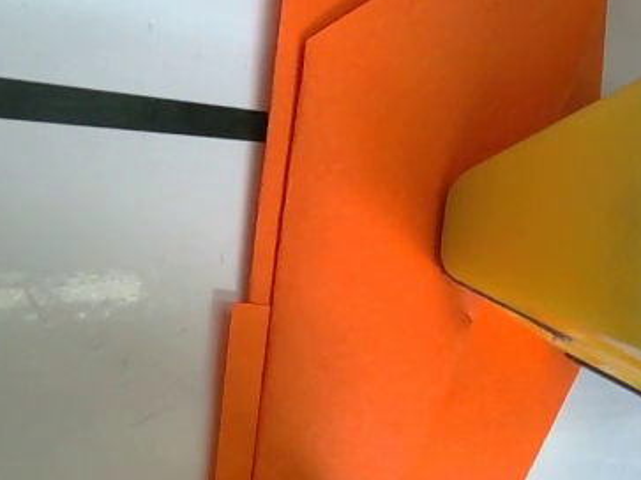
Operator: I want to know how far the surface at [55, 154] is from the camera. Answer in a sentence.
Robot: I'd say 7cm.
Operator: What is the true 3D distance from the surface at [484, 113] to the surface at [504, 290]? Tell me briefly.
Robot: 3cm
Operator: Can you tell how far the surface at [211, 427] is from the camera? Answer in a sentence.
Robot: The camera is 8cm from the surface at [211, 427].
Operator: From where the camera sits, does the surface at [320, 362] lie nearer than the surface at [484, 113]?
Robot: Yes.
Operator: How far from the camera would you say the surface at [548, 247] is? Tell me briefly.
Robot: Maybe 9cm.
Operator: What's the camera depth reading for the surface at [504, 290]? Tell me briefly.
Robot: About 9cm from the camera.
